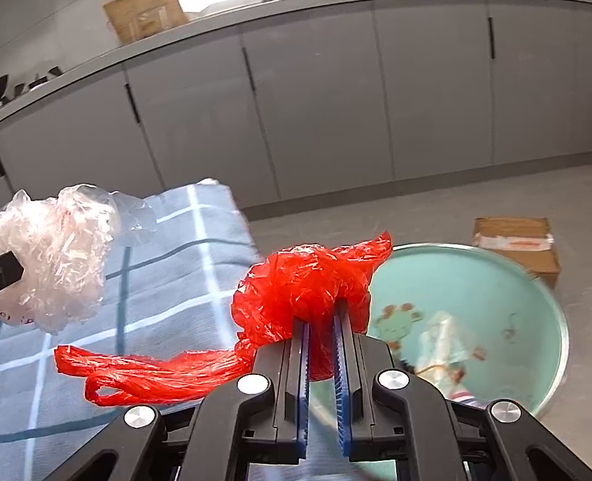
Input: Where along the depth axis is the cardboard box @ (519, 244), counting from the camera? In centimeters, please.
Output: 75.1 cm.
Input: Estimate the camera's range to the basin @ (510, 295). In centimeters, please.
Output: 29.6 cm.
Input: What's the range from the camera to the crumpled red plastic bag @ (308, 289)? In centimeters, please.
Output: 10.6 cm.
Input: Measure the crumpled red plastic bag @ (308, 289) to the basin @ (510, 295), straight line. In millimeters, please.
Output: 274 mm.
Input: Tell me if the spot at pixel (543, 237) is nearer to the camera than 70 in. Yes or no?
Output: Yes.
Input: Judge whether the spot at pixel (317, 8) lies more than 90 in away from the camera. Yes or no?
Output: No.
